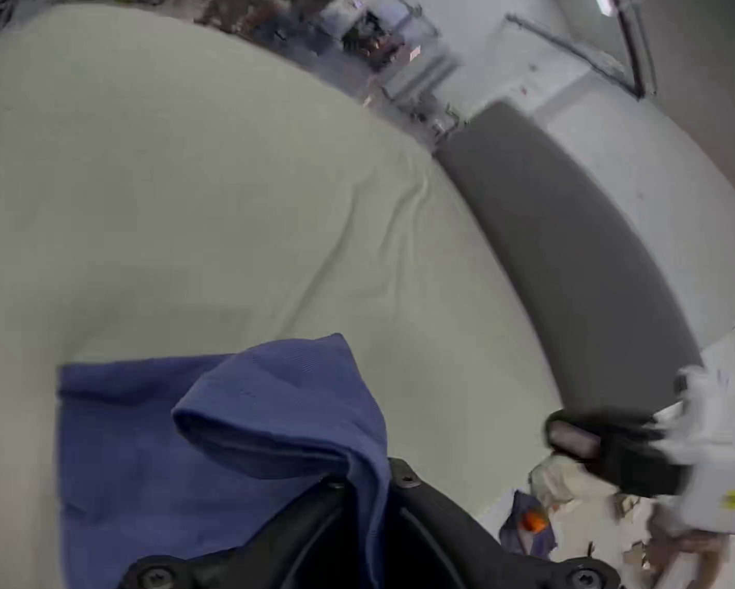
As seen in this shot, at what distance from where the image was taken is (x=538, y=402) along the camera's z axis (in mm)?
632

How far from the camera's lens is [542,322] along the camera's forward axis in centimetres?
88.0

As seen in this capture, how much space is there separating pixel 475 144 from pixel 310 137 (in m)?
0.970

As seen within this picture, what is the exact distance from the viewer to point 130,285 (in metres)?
0.200

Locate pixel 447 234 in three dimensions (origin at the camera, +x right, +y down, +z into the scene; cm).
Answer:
(22.7, -17.5, 81.1)

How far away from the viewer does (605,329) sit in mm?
712

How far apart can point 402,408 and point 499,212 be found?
1.016 meters

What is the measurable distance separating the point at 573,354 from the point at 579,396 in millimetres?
135

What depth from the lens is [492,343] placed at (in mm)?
610

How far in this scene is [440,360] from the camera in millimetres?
437

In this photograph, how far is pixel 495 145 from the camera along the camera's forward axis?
1.148 metres

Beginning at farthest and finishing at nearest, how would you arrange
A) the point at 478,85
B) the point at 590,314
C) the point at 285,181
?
the point at 478,85, the point at 590,314, the point at 285,181

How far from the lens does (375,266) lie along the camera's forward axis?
45.9 centimetres

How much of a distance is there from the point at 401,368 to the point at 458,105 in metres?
8.664

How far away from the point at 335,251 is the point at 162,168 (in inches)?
10.29

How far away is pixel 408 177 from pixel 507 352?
592 mm

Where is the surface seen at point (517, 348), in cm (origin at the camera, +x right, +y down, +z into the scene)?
(39.8, 13.5, 70.8)

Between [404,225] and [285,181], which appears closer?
[285,181]

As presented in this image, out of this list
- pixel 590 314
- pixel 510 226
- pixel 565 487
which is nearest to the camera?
pixel 565 487

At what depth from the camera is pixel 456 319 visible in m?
0.553

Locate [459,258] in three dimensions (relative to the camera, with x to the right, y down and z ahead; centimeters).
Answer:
(24.7, -10.2, 76.8)

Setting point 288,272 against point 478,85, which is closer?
point 288,272

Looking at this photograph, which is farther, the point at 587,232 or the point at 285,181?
the point at 587,232
